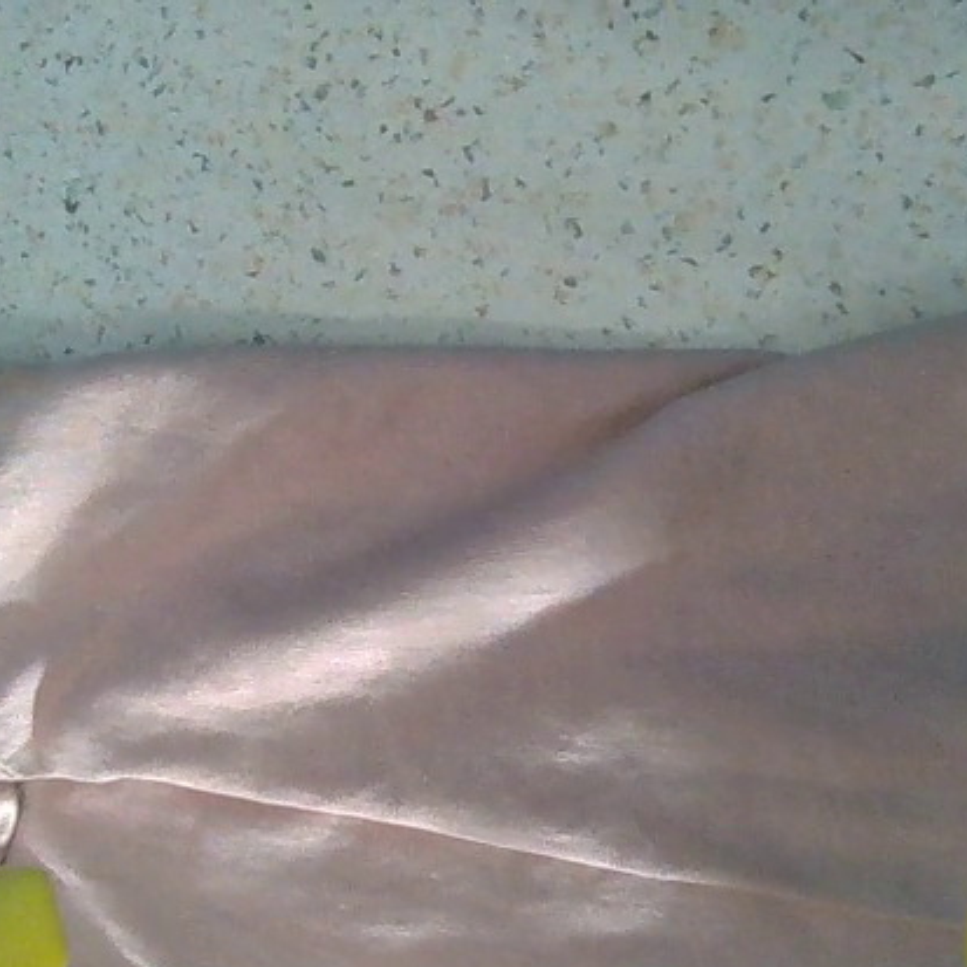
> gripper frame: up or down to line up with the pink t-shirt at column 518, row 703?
down
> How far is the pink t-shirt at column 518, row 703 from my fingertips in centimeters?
11.9
